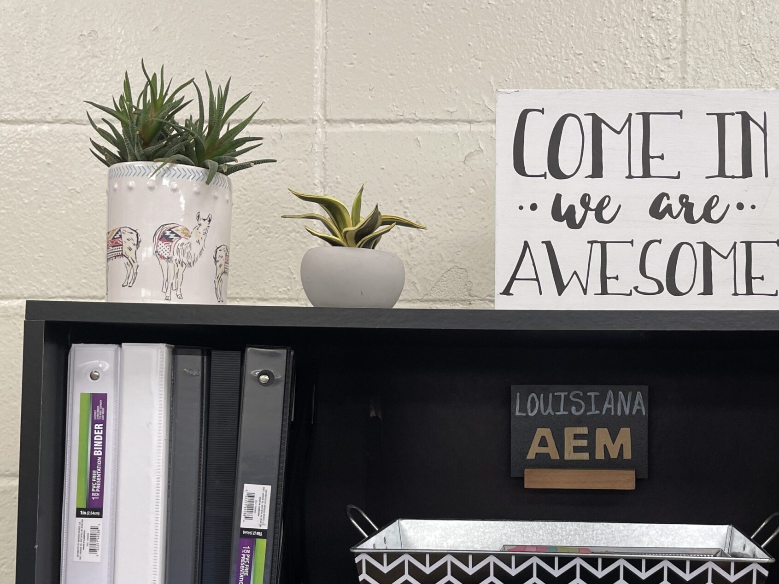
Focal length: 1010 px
the spot at pixel (528, 294) distance from viewpoint (cm):
85.2
the white ceramic pot at (167, 234) distance from viewpoint (cm):
84.2
the binder at (87, 525) distance from viewpoint (cm):
82.3
the black binder at (258, 526) distance from viewpoint (cm):
83.6
the spot at pixel (43, 551) distance from viewpoint (cm):
80.3
the spot at pixel (242, 407) distance from viewpoint (cm):
83.9
the binder at (87, 525)–the black binder at (258, 526) distance (cm):
13.7
